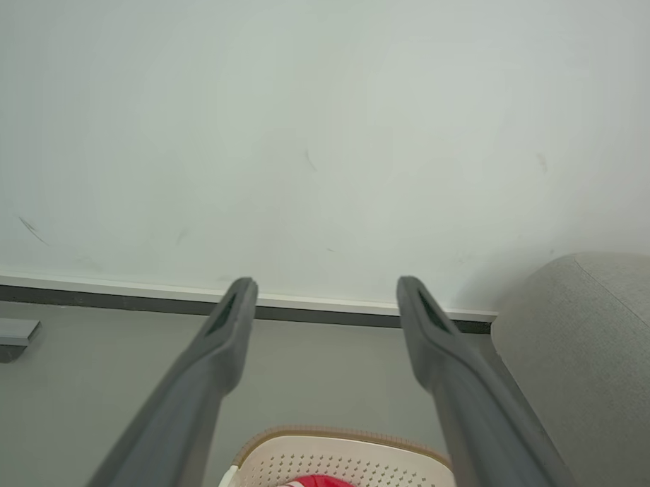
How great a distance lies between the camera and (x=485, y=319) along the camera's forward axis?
82.4 centimetres

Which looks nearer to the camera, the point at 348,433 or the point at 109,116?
the point at 348,433

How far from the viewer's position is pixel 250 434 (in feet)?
1.774

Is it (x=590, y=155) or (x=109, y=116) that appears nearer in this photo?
(x=109, y=116)

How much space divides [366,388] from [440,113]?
512 mm

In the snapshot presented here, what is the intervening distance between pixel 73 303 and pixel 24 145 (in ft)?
1.048

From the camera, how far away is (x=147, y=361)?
2.016 ft

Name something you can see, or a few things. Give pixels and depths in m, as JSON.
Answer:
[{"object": "wall", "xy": [318, 131], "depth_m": 0.566}]

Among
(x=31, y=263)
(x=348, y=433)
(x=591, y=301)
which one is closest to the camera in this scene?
(x=348, y=433)

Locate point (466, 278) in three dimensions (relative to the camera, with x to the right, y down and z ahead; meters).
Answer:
(0.313, 0.078, 0.765)

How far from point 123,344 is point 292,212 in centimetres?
41.0

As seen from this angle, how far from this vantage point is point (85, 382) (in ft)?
1.823

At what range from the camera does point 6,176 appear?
0.542m

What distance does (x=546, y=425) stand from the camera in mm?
528

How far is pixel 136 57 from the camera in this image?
0.485m

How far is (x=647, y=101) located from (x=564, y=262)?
12.35 inches

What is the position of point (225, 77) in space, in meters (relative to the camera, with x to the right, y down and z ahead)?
(-0.147, -0.243, 0.512)

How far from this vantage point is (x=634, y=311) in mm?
467
